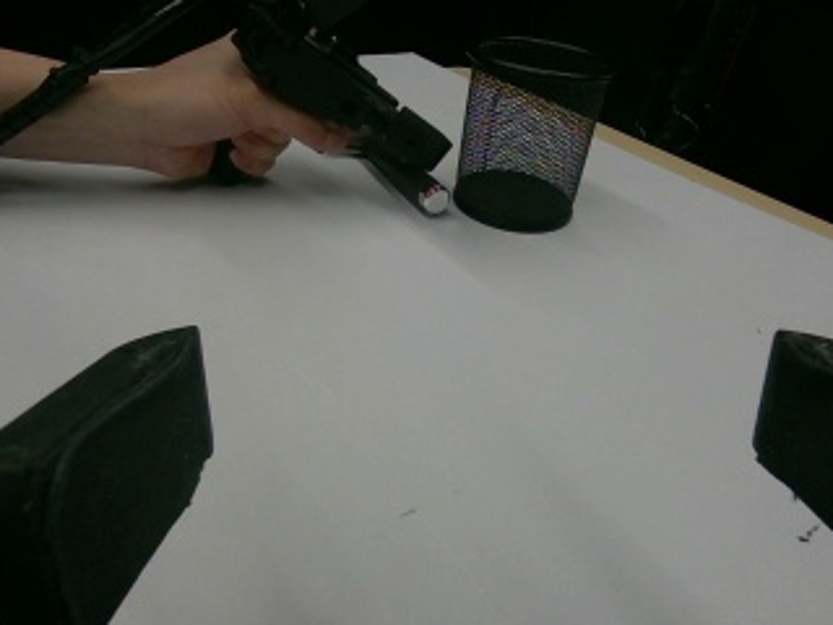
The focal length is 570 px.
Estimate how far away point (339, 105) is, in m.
0.32
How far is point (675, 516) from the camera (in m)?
0.20
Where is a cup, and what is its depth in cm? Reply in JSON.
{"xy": [540, 82], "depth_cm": 30.8}
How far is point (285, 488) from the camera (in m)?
0.19
